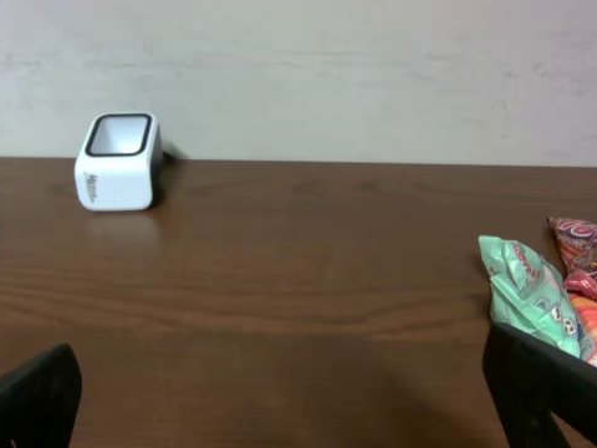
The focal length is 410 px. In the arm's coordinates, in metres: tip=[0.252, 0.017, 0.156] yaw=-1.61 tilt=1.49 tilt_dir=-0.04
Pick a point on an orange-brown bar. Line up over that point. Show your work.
Orange-brown bar: pixel (588, 260)
Where the gripper would land: below the picture
Error right in the picture ≈ 0.272 m
Error up in the picture ≈ 0.218 m
Picture right, in the arm's axes = (cos(yaw), sin(yaw)) = (cos(-1.61), sin(-1.61)) = (-0.039, -0.999)
Picture up, in the arm's axes = (-sin(yaw), cos(yaw)) = (0.999, -0.039)
Move = error right × picture right + error up × picture up = 0.272 × (-0.039, -0.999) + 0.218 × (0.999, -0.039) = (0.207, -0.280) m
Goal = tip + move = (0.252, 0.017) + (0.207, -0.280) = (0.459, -0.263) m
Distance to move = √(0.207² + (-0.280)²) = 0.348 m
Lined up to begin with (within 0.02 m)? 0.348 ≥ 0.02, so no
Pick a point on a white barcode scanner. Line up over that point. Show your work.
White barcode scanner: pixel (120, 159)
Where the gripper would land: below the picture
Error right in the picture ≈ -0.170 m
Error up in the picture ≈ 0.365 m
Picture right, in the arm's axes = (cos(yaw), sin(yaw)) = (cos(-1.61), sin(-1.61)) = (-0.039, -0.999)
Picture up, in the arm's axes = (-sin(yaw), cos(yaw)) = (0.999, -0.039)
Move = error right × picture right + error up × picture up = -0.170 × (-0.039, -0.999) + 0.365 × (0.999, -0.039) = (0.371, 0.156) m
Goal = tip + move = (0.252, 0.017) + (0.371, 0.156) = (0.623, 0.173) m
Distance to move = √(0.371² + 0.156²) = 0.402 m
Lined up to begin with (within 0.02 m)? 0.402 ≥ 0.02, so no
